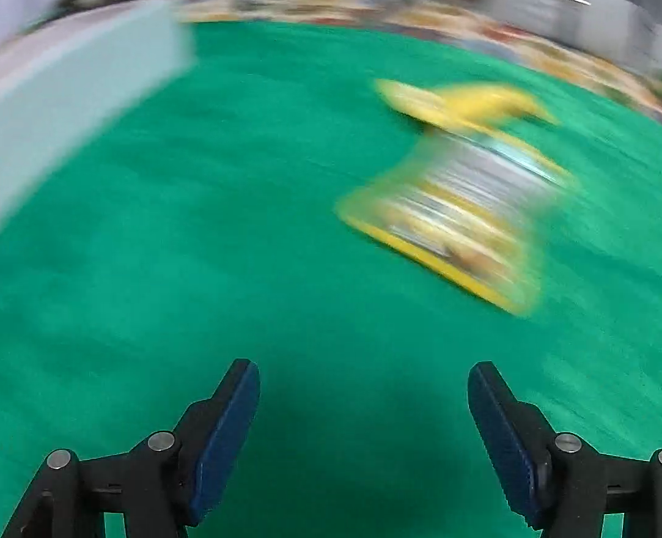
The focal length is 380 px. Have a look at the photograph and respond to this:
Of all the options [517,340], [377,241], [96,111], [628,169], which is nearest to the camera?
[517,340]

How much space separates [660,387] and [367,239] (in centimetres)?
20.0

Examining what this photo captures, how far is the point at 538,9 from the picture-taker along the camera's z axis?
86.3 centimetres

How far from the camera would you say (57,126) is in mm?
277

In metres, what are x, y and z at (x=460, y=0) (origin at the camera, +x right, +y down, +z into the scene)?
(0.452, -0.986, 1.063)

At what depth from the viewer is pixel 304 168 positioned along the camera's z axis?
0.26m

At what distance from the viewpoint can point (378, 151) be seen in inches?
10.92

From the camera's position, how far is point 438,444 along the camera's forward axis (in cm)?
14.3

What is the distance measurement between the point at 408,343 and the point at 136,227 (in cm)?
18.6

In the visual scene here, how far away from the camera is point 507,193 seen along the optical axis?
0.21 m

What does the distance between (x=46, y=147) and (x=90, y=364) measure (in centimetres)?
24.7

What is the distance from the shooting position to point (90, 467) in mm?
65

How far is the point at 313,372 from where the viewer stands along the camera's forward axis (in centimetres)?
16.6

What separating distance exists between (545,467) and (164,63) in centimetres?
50.2

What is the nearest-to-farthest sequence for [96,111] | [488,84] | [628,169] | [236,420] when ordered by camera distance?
1. [236,420]
2. [628,169]
3. [96,111]
4. [488,84]

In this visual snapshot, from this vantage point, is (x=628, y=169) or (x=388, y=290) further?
(x=628, y=169)

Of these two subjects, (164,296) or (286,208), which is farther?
(286,208)

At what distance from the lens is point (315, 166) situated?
26.4 cm

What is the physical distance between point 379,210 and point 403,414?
0.405 feet

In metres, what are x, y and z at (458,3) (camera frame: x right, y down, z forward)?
(0.437, -0.960, 1.055)

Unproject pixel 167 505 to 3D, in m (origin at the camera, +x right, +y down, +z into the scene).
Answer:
(-0.031, 0.044, 0.055)

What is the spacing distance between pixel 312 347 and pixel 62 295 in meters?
0.16

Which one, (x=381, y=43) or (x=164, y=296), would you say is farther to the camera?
(x=381, y=43)
